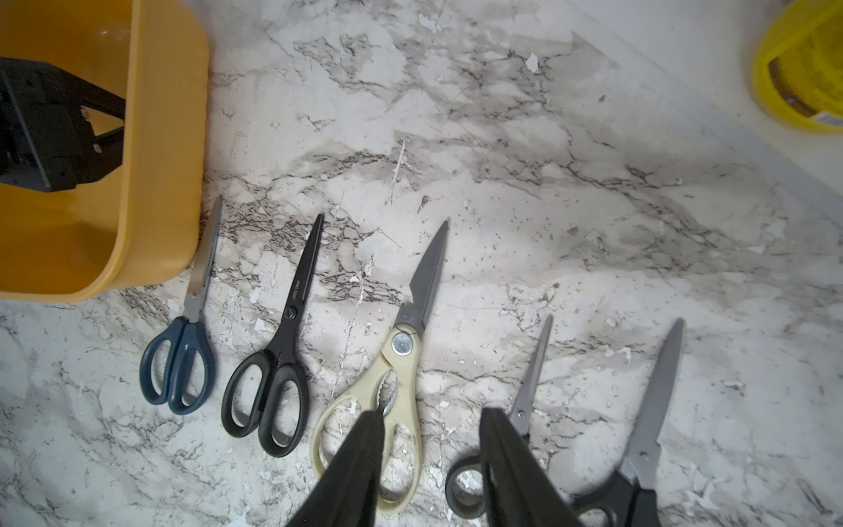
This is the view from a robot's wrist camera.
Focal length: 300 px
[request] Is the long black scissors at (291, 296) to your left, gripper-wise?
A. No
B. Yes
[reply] B
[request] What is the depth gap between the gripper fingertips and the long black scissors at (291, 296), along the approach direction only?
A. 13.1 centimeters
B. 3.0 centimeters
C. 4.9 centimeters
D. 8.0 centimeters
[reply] A
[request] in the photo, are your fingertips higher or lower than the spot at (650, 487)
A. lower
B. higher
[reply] B
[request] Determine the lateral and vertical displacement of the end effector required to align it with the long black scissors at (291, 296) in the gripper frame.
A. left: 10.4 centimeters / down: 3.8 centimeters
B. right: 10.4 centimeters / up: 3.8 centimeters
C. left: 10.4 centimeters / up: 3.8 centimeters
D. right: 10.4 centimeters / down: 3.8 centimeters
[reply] A
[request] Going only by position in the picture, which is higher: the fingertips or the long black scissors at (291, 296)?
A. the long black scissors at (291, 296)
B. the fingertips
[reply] A
